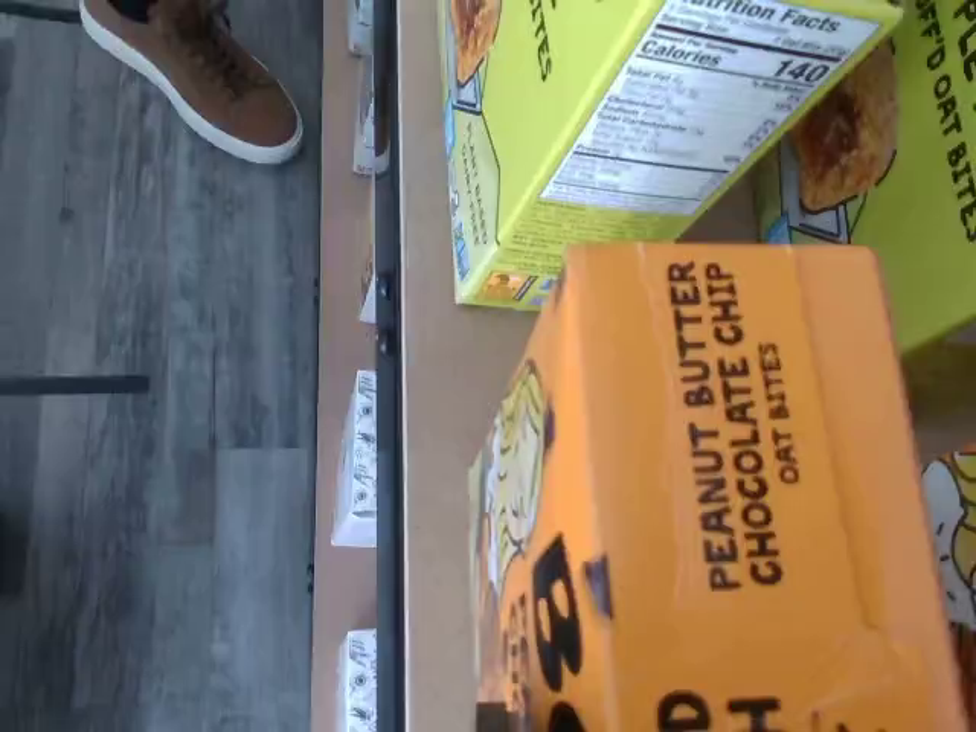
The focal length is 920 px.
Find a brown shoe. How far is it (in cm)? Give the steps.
Pixel: (221, 90)
Edges: (170, 98), (229, 31)
Size in the image = sqrt((229 - 170)^2 + (98 - 31)^2) = 89 px
Physical size ≈ 10.2 cm
Depth = focal length * physical size / size in the image = 920 * 10.2 / 89 = 105.4 cm
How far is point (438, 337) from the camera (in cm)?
28.7
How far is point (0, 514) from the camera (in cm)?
90.5
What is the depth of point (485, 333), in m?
0.29
